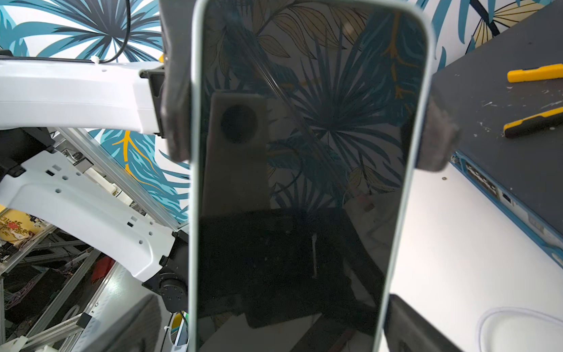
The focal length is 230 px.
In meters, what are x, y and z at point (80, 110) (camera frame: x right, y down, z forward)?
(-0.184, -0.055, 0.199)

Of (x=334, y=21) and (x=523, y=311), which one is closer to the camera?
(x=334, y=21)

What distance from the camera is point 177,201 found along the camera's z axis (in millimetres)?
696

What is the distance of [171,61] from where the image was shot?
2.41 inches

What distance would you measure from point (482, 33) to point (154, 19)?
65.7 centimetres

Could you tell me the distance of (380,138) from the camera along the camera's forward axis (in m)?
0.071

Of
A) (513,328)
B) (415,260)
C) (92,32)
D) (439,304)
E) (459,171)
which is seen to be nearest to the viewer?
(513,328)

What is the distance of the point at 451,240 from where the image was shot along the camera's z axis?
0.296 m

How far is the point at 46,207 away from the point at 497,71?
0.668 m

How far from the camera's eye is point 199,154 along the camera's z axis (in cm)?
6.1

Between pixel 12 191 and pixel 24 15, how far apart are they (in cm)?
44.5

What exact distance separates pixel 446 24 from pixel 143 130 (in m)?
0.577

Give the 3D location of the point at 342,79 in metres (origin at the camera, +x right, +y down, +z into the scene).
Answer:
(0.017, -0.025, 0.066)

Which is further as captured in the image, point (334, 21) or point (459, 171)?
point (459, 171)

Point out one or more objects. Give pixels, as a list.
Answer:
- phone (301,172)

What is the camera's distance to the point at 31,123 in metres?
0.201

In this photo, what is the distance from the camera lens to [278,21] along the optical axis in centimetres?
6.0

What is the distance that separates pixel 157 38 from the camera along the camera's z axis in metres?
0.459
